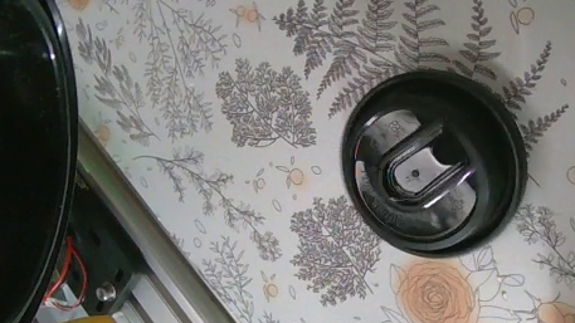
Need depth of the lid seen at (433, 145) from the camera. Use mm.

About 220 millimeters from the camera.

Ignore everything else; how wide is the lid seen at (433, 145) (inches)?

I'd estimate 3.3 inches.

